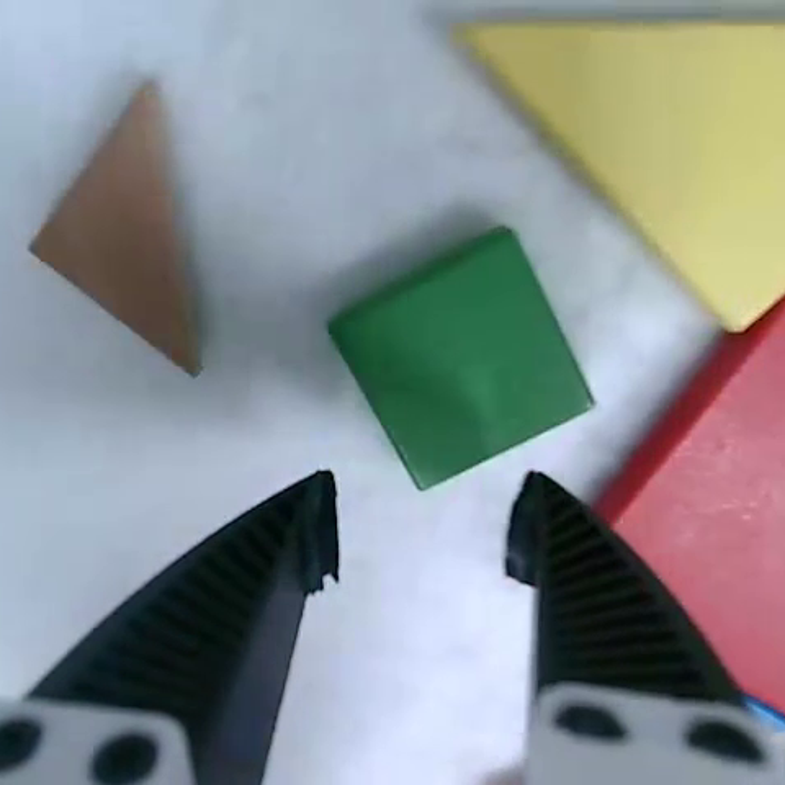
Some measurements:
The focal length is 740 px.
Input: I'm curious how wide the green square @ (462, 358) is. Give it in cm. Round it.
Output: Approx. 4 cm.
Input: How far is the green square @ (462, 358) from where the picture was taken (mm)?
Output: Approx. 128 mm.
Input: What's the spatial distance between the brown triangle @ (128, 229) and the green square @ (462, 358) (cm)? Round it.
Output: Approx. 6 cm.
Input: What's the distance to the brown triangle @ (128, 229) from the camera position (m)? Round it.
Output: Approx. 0.12 m.
